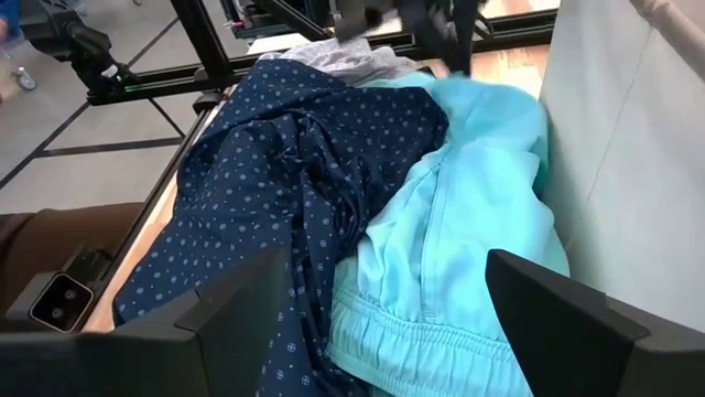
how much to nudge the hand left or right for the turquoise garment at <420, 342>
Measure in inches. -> right 1.1 inches
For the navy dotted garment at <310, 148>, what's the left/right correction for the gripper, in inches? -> left 1.9 inches
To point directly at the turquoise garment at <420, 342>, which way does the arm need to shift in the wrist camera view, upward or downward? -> down
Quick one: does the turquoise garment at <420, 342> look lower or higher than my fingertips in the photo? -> lower
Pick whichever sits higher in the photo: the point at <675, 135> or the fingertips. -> the point at <675, 135>
